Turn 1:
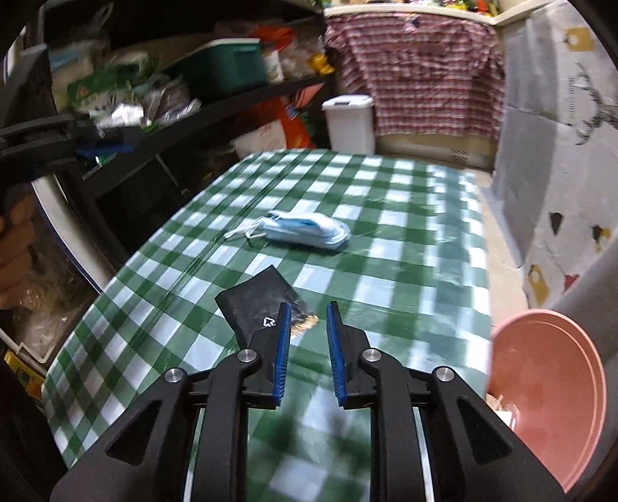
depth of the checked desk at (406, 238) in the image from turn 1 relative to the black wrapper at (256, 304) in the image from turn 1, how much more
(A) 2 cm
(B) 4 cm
(B) 4 cm
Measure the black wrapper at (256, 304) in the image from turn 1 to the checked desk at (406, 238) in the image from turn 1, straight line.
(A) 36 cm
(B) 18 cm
(B) 18 cm
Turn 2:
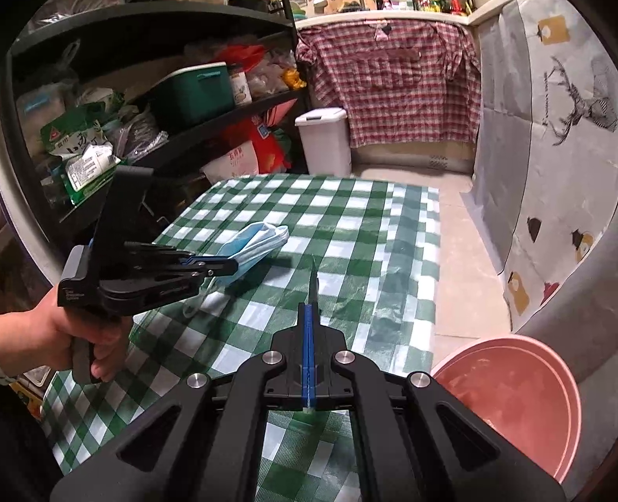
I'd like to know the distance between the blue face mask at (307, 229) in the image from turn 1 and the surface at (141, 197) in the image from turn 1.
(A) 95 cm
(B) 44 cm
(B) 44 cm
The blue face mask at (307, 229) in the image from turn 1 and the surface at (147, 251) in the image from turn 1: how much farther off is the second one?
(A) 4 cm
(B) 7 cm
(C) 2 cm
(B) 7 cm
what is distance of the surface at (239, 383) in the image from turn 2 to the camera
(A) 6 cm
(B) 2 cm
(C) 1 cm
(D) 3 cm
(A) 6 cm
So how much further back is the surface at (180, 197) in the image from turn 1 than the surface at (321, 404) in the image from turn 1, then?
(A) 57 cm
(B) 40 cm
(B) 40 cm
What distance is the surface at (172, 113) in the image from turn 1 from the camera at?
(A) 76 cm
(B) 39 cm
(B) 39 cm
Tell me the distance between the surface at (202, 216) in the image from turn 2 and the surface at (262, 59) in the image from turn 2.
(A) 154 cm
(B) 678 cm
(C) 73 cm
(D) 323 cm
(C) 73 cm
